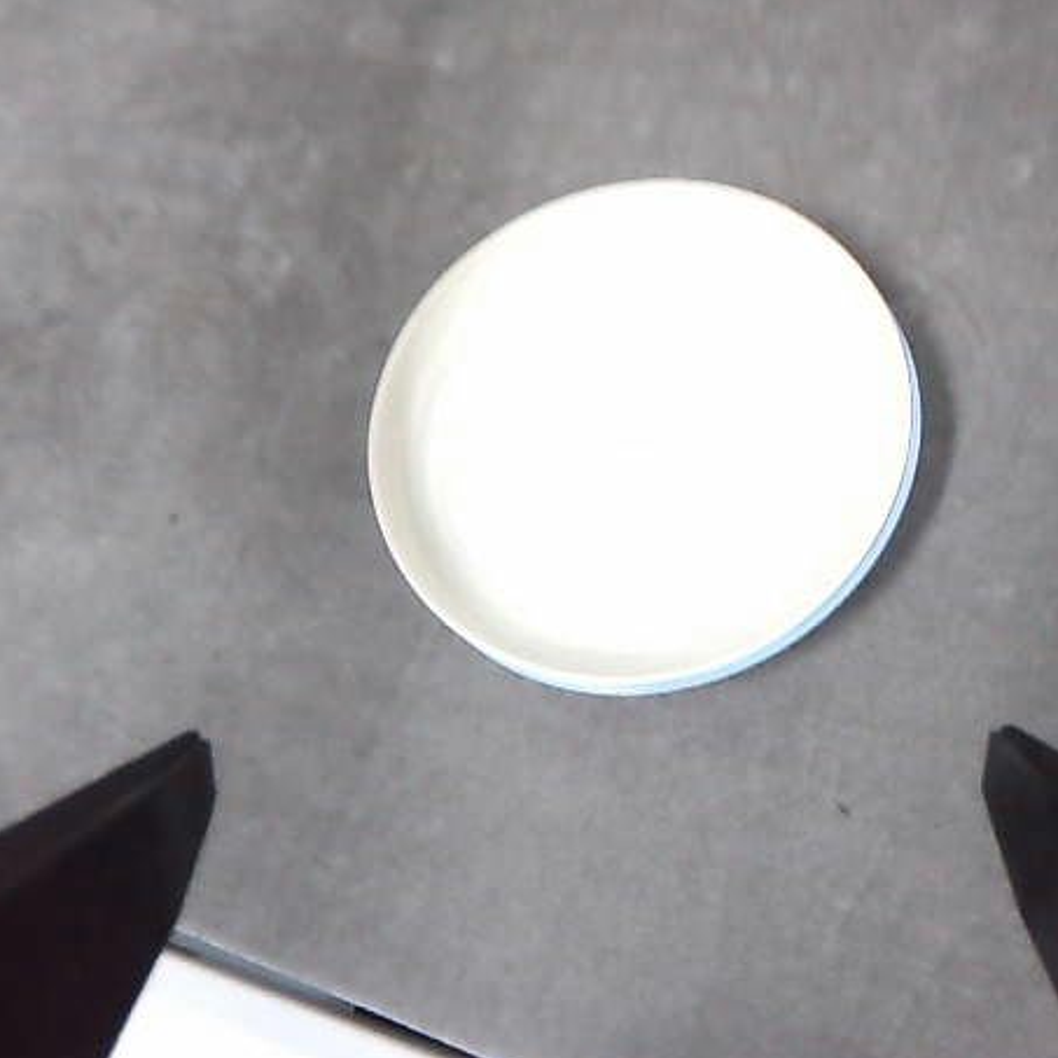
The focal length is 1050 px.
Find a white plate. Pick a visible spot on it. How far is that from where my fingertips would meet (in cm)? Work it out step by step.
Where the fingertips would meet: at (606, 763), depth ≈ 12.3 cm
White plate: at (648, 433), depth ≈ 41.6 cm
Forward = object depth − fingertip depth = 41.6 − 12.3 = 29.3 cm
Right of the fingertips ≈ 1.9 cm
Down from the fingertips ≈ -6.0 cm
Distance = √(forward² + right² + down²) = √(29.3² + 1.9² + (-6.0)²) = 30.0 cm
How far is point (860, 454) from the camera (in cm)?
38.0
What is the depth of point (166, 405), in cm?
49.5
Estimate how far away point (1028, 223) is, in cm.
40.6
